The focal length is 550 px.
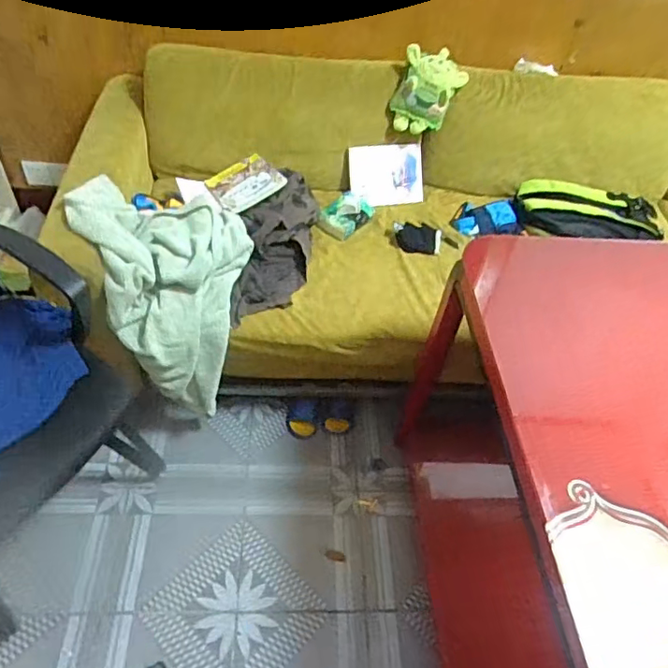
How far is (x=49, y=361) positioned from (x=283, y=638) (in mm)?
799

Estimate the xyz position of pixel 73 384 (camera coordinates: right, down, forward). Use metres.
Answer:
(-0.525, 0.101, 1.112)

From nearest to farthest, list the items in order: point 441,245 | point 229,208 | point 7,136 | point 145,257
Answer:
point 145,257 < point 229,208 < point 441,245 < point 7,136

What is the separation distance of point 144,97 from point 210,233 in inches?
24.85

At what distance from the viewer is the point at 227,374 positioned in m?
1.673

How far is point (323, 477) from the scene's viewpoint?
1539mm

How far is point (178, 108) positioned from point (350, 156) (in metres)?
0.522

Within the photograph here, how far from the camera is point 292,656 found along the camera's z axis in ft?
4.037

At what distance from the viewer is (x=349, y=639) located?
49.83 inches

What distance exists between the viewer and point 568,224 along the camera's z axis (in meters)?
1.575

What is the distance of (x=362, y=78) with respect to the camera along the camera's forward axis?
160.8 centimetres

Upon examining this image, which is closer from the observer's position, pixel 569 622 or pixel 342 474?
pixel 569 622

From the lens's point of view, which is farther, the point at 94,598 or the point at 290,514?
the point at 290,514

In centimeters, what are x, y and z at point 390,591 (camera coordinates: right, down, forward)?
(13.7, 62.6, 133.9)

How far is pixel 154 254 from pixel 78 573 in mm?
769

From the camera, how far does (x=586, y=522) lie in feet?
2.456

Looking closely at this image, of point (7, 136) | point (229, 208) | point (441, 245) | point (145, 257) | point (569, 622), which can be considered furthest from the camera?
point (7, 136)

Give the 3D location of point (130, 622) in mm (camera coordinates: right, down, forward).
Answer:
(-458, 649, 1242)

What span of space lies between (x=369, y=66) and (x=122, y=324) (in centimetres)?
103.1

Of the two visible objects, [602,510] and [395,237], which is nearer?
[602,510]

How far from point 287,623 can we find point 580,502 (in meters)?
0.814

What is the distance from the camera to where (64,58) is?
178.2cm

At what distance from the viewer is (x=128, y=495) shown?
4.675 feet
